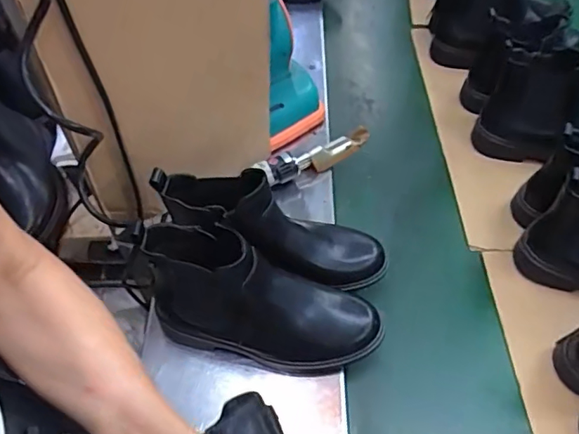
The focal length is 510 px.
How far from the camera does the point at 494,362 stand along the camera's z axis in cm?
62.3

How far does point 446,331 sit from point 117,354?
1.403ft

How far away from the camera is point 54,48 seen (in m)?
0.468

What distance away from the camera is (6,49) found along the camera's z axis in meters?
0.819

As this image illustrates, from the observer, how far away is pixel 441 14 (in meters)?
0.996

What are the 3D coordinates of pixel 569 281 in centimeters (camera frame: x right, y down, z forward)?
(35.6, 8.2, 65.4)

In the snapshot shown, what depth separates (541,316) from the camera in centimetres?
64.7

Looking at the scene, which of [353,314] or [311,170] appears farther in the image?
[311,170]

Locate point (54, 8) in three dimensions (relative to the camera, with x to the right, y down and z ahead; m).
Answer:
(-0.199, -0.177, 0.435)

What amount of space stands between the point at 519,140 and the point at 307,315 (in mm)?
468

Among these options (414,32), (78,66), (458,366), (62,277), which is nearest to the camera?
(62,277)

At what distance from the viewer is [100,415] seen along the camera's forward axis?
14.67 inches

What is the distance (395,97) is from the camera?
909 mm

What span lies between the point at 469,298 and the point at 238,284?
0.324 meters

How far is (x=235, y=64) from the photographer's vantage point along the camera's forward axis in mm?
643

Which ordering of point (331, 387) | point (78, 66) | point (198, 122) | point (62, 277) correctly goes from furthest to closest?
1. point (198, 122)
2. point (331, 387)
3. point (78, 66)
4. point (62, 277)

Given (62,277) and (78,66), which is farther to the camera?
(78,66)

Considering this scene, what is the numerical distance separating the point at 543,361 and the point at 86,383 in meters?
0.514

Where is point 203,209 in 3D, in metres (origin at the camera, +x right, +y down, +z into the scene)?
(-0.089, -0.008, 0.531)

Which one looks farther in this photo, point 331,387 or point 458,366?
point 458,366

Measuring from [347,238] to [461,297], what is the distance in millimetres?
181

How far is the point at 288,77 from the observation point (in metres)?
0.767

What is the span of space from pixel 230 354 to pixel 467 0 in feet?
2.460
